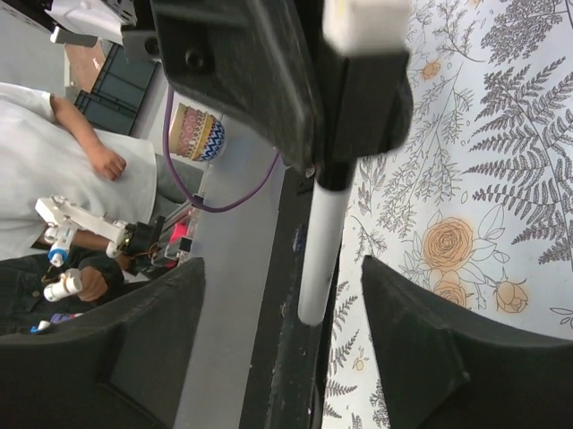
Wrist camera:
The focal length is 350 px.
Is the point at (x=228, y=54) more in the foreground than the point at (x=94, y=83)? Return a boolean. true
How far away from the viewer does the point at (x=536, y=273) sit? 0.194m
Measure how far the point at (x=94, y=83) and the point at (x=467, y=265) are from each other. 2.513m
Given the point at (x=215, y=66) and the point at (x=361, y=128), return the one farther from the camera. the point at (x=215, y=66)
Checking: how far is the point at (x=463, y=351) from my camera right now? 0.062m
